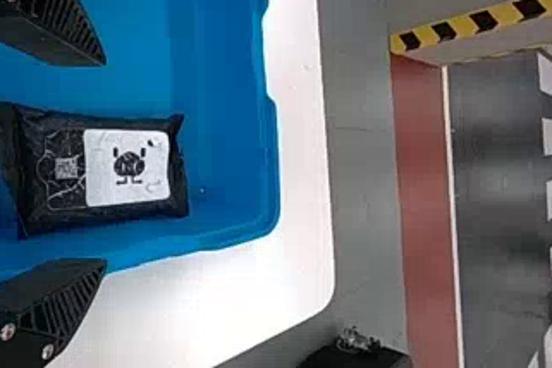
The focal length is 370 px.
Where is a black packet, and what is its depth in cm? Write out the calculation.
Location: (93, 167)
Opposite edges: (1, 170), (183, 159)
Apparent span = sqrt((183 - 1)^2 + (170 - 159)^2) = 182 px
Real span ≈ 13.5 cm
Depth = focal length * real span / apparent span = 370 * 13.5 / 182 = 27.4 cm
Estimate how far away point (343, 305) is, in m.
1.918
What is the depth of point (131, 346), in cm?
32.5
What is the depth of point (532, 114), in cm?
501.7
